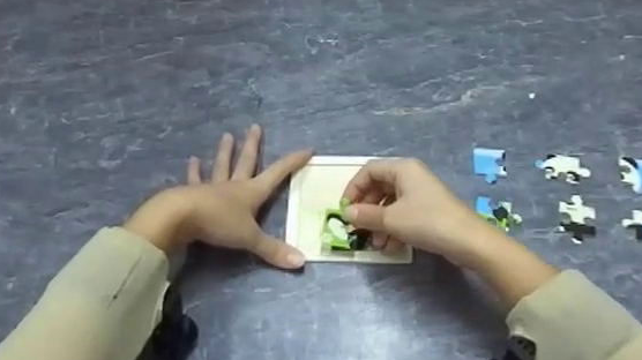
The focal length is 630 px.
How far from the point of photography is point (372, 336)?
50.9 centimetres

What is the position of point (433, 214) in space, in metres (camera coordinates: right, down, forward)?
(0.082, 0.024, 0.462)

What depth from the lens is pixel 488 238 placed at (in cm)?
44.5

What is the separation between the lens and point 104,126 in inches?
25.07

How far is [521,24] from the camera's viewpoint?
71.6 cm

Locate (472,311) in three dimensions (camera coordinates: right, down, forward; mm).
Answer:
(122, 105, 518)

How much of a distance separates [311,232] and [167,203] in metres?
0.139

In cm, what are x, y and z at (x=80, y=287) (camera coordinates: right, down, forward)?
(-15.3, 6.7, 41.5)

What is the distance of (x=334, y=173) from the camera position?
0.595 metres

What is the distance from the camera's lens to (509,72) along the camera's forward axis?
671 millimetres

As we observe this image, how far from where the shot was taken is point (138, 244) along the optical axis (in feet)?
1.437

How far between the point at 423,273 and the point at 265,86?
260 mm

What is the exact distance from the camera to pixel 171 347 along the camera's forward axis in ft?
1.606

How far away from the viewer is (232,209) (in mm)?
509
